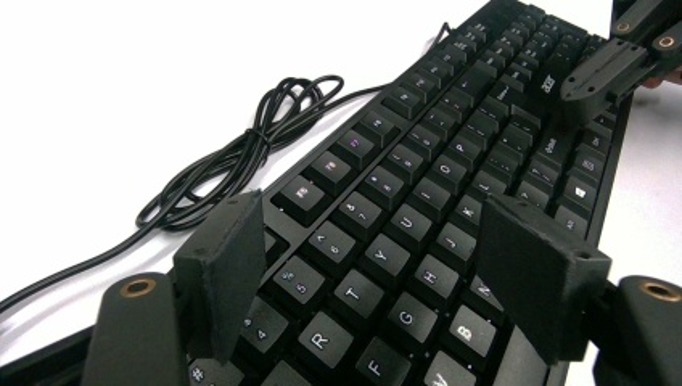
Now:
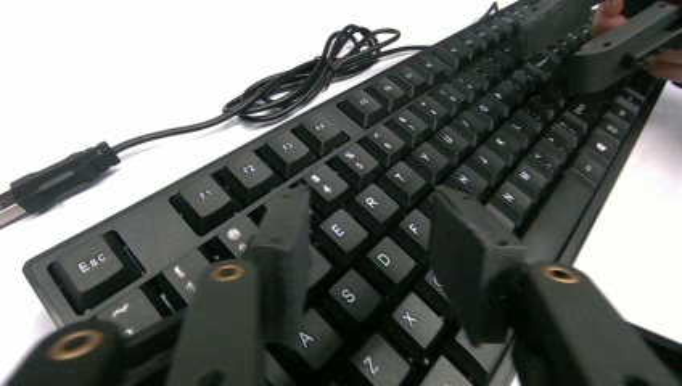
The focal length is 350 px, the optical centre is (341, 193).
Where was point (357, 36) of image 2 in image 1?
[296, 89]
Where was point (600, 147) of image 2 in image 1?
[579, 192]
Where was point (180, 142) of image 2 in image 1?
[86, 274]
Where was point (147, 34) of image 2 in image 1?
[44, 127]
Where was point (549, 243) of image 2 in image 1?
hidden
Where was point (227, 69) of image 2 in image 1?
[145, 159]
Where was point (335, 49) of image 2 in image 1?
[270, 112]
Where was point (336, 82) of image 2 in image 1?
[276, 152]
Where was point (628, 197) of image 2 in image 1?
[615, 240]
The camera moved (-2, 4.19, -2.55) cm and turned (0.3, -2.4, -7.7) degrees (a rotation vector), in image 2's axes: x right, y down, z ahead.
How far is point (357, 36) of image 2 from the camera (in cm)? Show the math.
Match in image 1: (296, 89)
Lens distortion: small
Corrected for the turn = (296, 89) rotated by (-0.3, 2.4, 7.7) degrees = (325, 87)
Parallax in y = 87 − 36 = 51 px
Pixels from centre = 87 − 193 = -106 px
Depth = (focal length × move down − pixels from centre × move ahead) ÷ parallax = (350 × 4.19 − (-106) × (-2.55)) ÷ 51 = (1466.5 − 270.3) ÷ 51 = 1196.2 ÷ 51 = 23.5 cm
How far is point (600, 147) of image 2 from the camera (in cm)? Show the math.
Match in image 1: (579, 192)
Lens distortion: small
Corrected for the turn = (579, 192) rotated by (-0.3, 2.4, 7.7) degrees = (599, 228)
Parallax in y = 228 − 147 = 81 px
Pixels from centre = 228 − 193 = 35 px
Depth = (focal length × move down − pixels from centre × move ahead) ÷ parallax = (350 × 4.19 − 35 × (-2.55)) ÷ 81 = (1466.5 − (-89.25)) ÷ 81 = 1555.75 ÷ 81 = 19.2 cm
